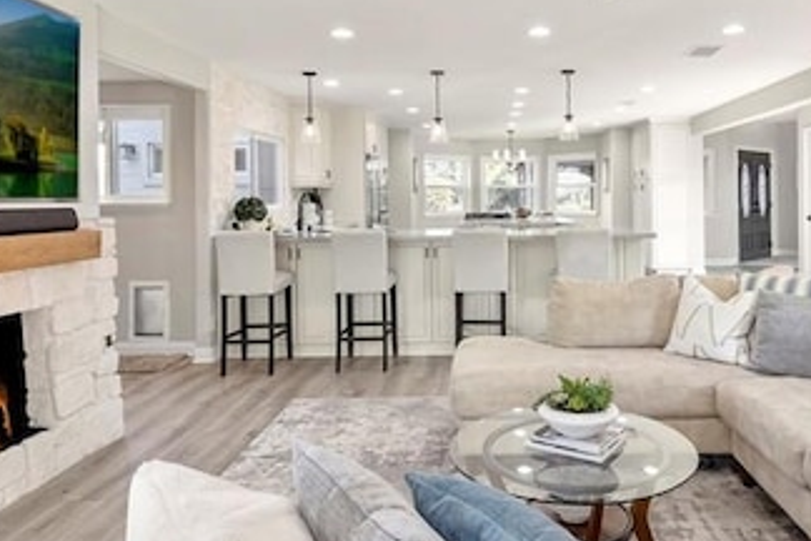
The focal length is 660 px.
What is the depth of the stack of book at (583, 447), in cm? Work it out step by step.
Edge pixels: (528, 443), (625, 445)
Actual size ≈ 34.1 cm
Apparent size = sqrt((625 - 528)^2 + (445 - 443)^2) = 97 px
Distance from the camera = focal length * actual size / apparent size = 660 * 34.1 / 97 = 232.0 cm
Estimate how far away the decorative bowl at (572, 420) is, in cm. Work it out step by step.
Edge pixels: (536, 414), (621, 414)
Actual size ≈ 30.0 cm
Apparent size = 621 - 536 = 85 px
Distance from the camera = focal length * actual size / apparent size = 660 * 30.0 / 85 = 232.9 cm
